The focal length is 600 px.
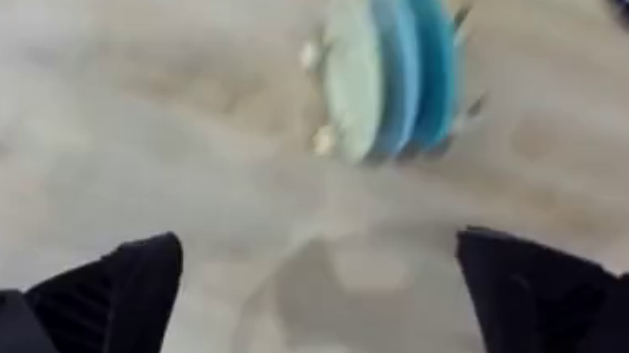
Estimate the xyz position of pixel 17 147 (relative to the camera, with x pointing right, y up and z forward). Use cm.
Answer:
(-22.9, 2.2, 46.6)

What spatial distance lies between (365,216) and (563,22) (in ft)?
0.72

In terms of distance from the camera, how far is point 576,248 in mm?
459

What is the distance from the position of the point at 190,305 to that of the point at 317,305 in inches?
3.78

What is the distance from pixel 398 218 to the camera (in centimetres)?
46.1

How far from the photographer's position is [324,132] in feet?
1.52

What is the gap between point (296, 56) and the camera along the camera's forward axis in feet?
1.56

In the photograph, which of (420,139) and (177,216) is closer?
(420,139)

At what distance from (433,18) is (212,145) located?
18.8 cm

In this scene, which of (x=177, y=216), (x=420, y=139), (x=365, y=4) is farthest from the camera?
(x=177, y=216)

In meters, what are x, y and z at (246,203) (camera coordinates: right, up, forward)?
(-0.052, -0.021, 0.462)

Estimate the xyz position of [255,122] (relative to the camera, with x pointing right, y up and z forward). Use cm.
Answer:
(-4.6, 4.1, 46.9)

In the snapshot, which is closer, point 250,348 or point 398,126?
point 398,126

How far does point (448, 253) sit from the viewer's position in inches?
18.03

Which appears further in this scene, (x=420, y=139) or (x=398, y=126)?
(x=420, y=139)

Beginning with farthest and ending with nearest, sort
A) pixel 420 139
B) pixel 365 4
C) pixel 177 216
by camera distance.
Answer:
pixel 177 216, pixel 420 139, pixel 365 4

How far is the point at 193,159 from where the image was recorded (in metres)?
0.47

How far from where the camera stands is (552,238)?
46.0 centimetres

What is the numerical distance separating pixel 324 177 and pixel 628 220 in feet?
0.77

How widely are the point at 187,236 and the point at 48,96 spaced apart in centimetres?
15.4

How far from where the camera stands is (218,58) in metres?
0.47

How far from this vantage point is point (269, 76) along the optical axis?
47.4 centimetres

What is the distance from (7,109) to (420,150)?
320 mm
